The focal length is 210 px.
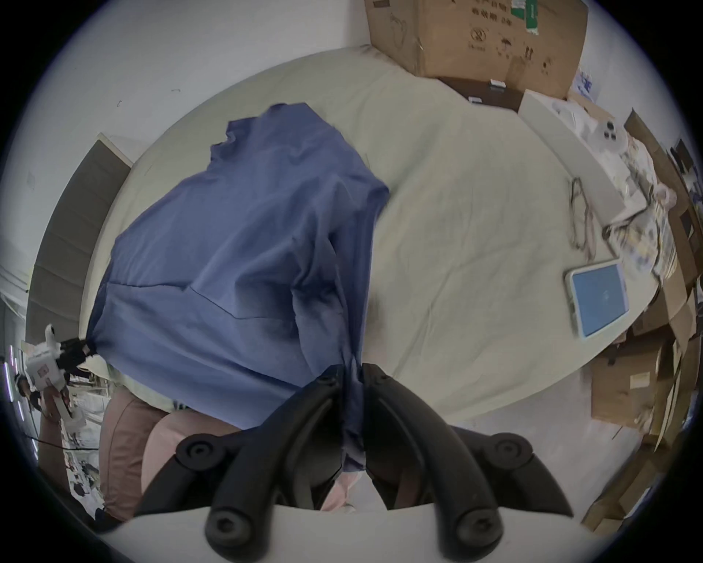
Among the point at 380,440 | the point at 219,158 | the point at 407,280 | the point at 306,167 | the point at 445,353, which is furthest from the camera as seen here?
the point at 219,158

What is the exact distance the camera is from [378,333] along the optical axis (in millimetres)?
160

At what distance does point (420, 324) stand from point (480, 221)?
12.0 centimetres

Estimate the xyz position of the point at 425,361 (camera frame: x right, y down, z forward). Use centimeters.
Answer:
(5.8, 6.2, 14.7)

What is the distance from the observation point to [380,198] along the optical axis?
0.196m

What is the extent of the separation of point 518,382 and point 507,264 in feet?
0.351

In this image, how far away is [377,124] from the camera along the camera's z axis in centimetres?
24.3

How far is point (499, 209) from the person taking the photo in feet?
0.575

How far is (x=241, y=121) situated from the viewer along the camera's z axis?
272mm

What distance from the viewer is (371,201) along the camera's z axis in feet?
0.628

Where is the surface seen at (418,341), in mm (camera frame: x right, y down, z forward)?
(52, 47, 153)

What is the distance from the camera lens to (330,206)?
0.590ft

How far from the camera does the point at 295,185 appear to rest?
20.7 centimetres

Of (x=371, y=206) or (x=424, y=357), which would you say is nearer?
(x=424, y=357)

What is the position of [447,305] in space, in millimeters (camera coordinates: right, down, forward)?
(78, 20, 157)

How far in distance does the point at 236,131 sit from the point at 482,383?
482mm

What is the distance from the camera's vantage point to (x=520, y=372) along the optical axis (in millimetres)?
129

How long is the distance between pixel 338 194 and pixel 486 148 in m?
0.219

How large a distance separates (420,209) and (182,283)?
11.81 inches

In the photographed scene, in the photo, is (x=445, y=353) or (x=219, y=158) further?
(x=219, y=158)

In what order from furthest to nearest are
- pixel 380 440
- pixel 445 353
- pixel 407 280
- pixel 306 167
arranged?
pixel 306 167 > pixel 407 280 > pixel 445 353 > pixel 380 440

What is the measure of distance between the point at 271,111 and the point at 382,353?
413 mm

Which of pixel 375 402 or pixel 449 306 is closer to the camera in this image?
pixel 375 402
